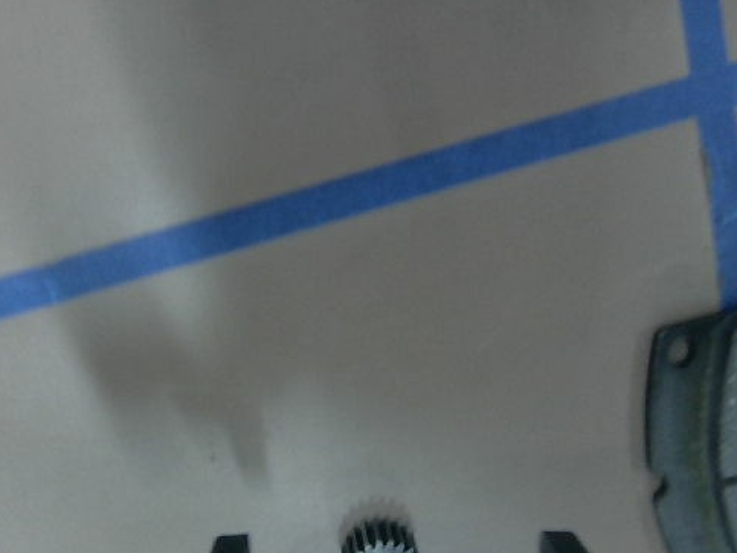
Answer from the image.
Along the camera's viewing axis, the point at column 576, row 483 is 0.216 meters out.
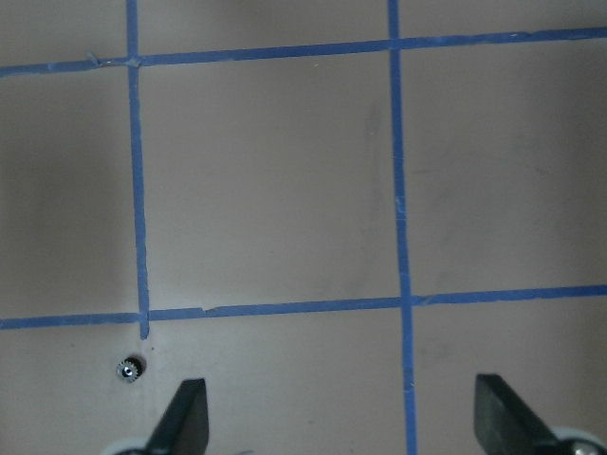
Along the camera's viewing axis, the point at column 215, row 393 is 0.416 meters out.
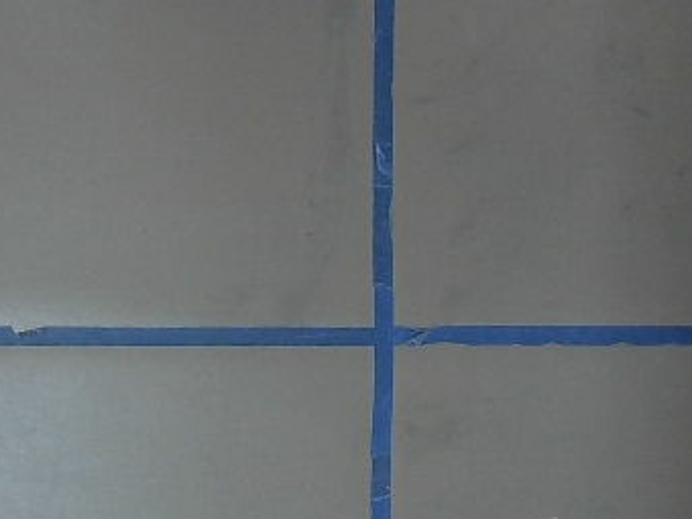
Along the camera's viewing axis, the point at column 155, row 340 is 0.481 meters out.
